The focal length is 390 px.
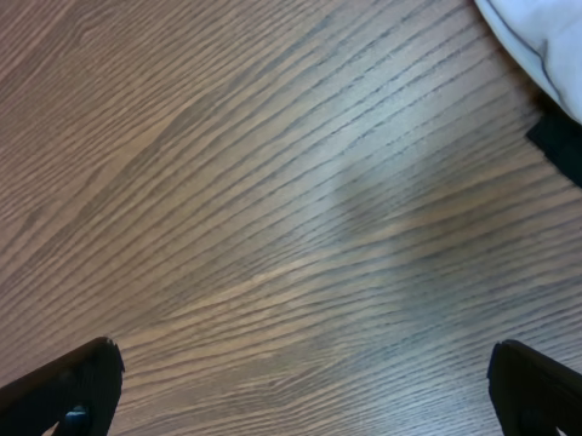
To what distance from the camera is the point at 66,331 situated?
329mm

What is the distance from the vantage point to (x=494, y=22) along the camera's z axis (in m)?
0.176

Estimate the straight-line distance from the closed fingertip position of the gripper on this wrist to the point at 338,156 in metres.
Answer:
0.160

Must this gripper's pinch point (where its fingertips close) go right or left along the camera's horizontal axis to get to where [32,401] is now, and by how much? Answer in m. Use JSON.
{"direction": "left", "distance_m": 0.047}

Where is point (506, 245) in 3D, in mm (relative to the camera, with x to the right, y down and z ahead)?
(121, 15, 216)

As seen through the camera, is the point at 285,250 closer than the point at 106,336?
Yes

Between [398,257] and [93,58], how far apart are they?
0.801ft

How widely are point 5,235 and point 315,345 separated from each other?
10.63 inches

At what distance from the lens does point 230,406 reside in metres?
0.293

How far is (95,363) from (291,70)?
196 millimetres

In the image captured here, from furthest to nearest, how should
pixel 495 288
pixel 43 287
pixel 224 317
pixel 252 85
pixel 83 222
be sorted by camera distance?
pixel 43 287
pixel 83 222
pixel 224 317
pixel 252 85
pixel 495 288

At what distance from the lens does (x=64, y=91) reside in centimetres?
28.6

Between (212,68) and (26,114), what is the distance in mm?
159

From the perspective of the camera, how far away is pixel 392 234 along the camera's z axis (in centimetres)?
23.4

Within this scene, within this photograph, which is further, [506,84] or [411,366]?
[411,366]

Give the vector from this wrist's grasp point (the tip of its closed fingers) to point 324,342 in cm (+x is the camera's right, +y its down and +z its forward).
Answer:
(1.9, 4.8, 16.6)

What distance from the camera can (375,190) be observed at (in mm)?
232

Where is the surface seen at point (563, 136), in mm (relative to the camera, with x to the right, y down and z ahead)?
(132, -40, 185)

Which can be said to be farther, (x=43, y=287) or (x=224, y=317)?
(x=43, y=287)

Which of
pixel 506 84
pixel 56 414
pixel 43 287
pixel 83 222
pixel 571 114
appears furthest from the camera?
pixel 43 287

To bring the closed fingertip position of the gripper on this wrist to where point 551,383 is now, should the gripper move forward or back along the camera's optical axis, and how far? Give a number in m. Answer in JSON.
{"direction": "back", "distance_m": 0.024}

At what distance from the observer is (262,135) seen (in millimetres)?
247

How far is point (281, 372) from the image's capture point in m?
0.275

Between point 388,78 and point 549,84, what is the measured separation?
0.264ft

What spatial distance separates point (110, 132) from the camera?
11.06 inches

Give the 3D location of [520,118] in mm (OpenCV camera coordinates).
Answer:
(122, -53, 202)

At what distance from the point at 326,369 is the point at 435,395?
0.232 feet
